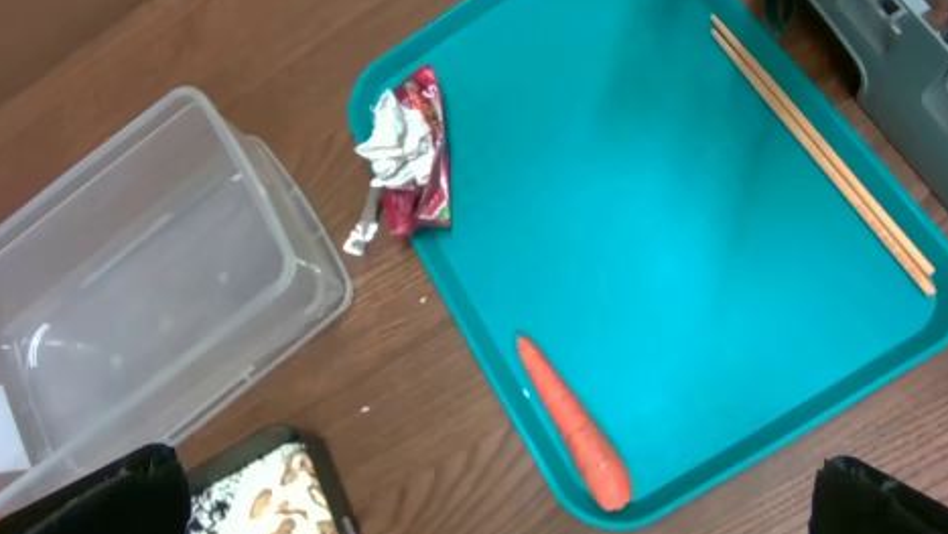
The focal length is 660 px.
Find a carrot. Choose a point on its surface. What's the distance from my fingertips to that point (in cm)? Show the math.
Where the fingertips would meet: pixel (495, 483), depth ≈ 9.5 cm
Carrot: pixel (595, 459), depth ≈ 42.4 cm
Ahead = object depth - fingertip depth = 42.4 - 9.5 = 32.9 cm
Right of the fingertips ≈ 6.1 cm
Down from the fingertips ≈ 10.1 cm
Total distance = √(ahead² + right² + down²) = √(32.9² + 6.1² + 10.1²) = 35.0 cm
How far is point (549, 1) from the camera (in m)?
0.540
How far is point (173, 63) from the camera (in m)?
0.627
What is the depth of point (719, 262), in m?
0.459
